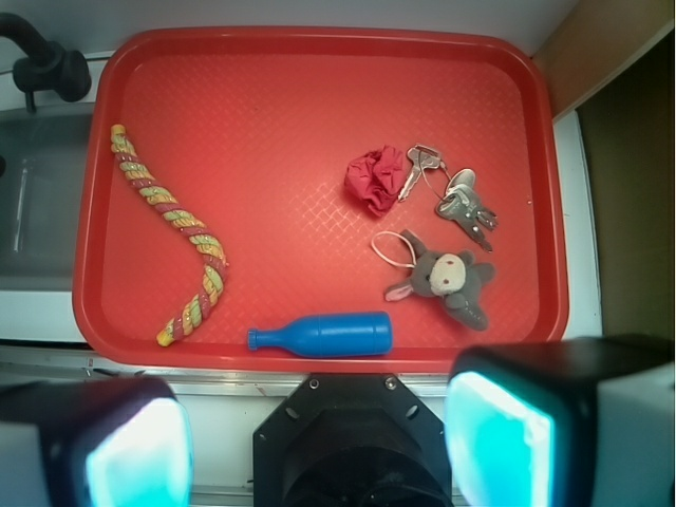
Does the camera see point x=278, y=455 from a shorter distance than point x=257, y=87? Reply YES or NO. YES
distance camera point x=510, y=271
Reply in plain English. Approximately 28.5 centimeters.
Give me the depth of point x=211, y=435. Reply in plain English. Looks like 27.0 centimeters.
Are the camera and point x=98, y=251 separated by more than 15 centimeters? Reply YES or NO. YES
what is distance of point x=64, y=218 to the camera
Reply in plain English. About 29.5 centimeters from the camera.
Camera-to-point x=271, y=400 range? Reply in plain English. It's about 27.3 centimeters away.
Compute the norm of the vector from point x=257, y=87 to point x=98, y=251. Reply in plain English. Around 19.5 centimeters, point to point.
